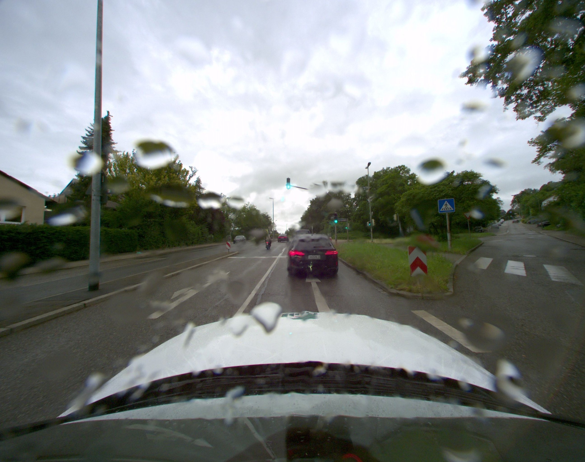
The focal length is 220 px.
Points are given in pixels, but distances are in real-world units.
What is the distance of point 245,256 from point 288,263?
8.51m

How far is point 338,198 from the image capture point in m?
57.7

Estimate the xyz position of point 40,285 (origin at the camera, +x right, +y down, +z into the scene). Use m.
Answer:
(-9.04, 1.93, 7.73)

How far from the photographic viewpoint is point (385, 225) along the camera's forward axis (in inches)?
1901

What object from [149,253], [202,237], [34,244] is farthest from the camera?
[202,237]

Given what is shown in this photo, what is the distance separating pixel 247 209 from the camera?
3071 inches

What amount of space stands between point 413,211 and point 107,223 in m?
28.2

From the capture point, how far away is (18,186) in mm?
17678

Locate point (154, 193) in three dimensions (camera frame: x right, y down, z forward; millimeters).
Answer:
(-14510, -3667, 22407)

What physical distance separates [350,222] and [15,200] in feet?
155

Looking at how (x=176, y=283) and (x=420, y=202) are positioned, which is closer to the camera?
(x=176, y=283)

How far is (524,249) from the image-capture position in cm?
1368

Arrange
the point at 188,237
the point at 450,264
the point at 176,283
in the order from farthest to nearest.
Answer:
the point at 188,237 → the point at 450,264 → the point at 176,283

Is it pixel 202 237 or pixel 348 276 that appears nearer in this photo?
pixel 348 276

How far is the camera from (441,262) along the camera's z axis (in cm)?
786

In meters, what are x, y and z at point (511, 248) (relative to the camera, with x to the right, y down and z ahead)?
(13.80, 1.20, 14.09)

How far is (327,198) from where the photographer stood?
199 feet

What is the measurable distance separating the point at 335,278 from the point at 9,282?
1278 centimetres

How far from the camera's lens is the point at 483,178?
15.4m

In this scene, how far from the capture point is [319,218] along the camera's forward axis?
6247 centimetres

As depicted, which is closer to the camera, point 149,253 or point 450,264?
point 450,264

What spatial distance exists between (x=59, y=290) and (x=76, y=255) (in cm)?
1062

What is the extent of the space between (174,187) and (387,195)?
125 ft
